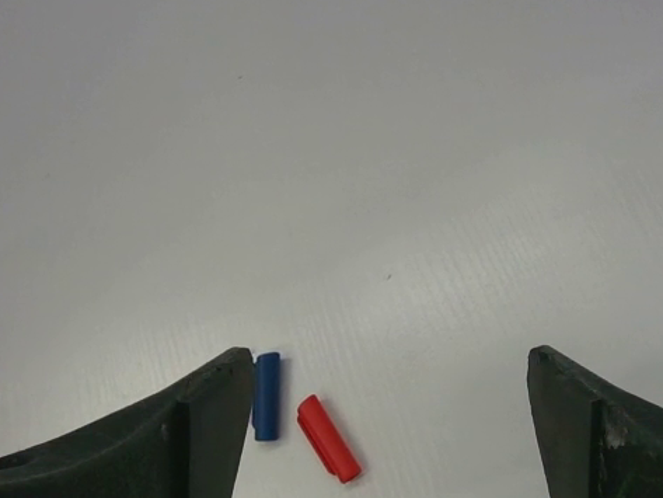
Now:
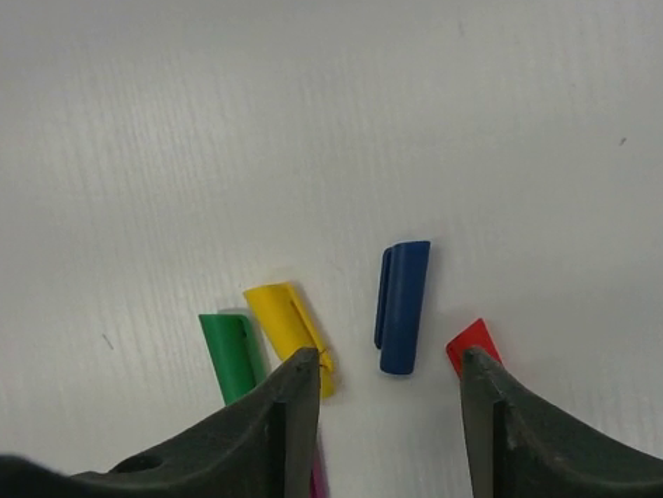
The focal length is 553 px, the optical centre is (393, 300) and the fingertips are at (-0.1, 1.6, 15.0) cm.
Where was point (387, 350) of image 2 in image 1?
[257, 422]
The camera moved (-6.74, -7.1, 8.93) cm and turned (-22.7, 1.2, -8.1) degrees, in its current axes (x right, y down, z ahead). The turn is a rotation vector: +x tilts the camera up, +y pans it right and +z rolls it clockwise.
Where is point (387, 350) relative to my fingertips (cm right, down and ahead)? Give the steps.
Same point in image 1: (257, 422)
Lens distortion: small
With the camera's turn undone = (257, 422) rotated by (22.7, -1.2, 8.1) degrees = (244, 179)
Shift in y = 179 − 350 = -171 px
Pixels from centre = 179 − 300 = -121 px
Depth = (focal length × move down − pixels from centre × move ahead) / shift = (553 × (-7.1) − (-121) × 8.93) / (-171) = (-3926.3 − (-1080.53)) / (-171) = -2845.77 / (-171) = 16.6 cm
Right of the camera = (x − centre x) × depth / focal length = (387 − 393) × 16.6 / 553 = -0.2 cm
Down from the camera = (y − centre y) × depth / focal length = (350 − 300) × 16.6 / 553 = 1.5 cm
From the fingertips = (right, down, depth) − fingertips = (-0.2, 1.5, 16.6) − (-0.1, 1.6, 15.0) = (-0.1, -0.1, 1.6) cm
Between the fingers? maybe
